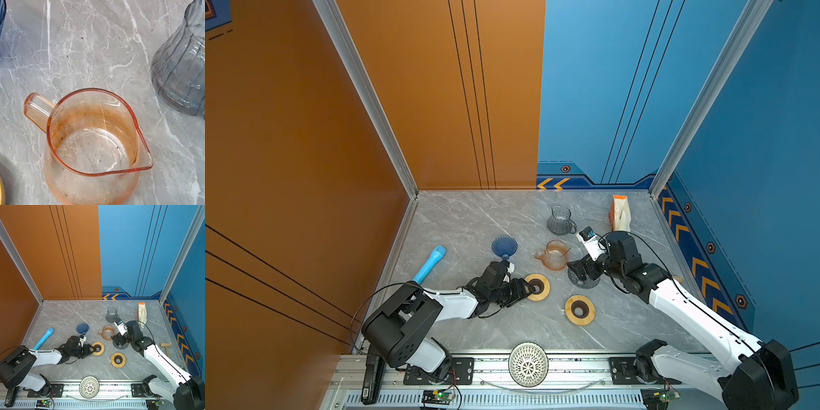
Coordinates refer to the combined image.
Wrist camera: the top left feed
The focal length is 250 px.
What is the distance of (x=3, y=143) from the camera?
0.928 ft

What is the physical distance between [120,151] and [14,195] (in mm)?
126

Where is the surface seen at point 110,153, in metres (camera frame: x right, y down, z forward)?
(0.009, 0.056, 0.283)

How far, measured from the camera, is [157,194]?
26.2 cm

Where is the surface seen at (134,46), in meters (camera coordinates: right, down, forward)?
(0.045, -0.073, 0.365)

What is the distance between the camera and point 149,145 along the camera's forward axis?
0.291 m

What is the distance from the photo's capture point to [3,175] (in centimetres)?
26.4

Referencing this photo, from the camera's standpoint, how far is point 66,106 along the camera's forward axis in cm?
22.8

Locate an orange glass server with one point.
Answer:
[92, 152]

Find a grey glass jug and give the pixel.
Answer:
[201, 61]

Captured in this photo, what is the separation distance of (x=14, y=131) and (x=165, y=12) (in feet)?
0.925

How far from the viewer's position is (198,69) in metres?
0.261

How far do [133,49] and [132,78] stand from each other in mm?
47

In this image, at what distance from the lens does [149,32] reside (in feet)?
1.250

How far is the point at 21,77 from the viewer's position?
329 millimetres
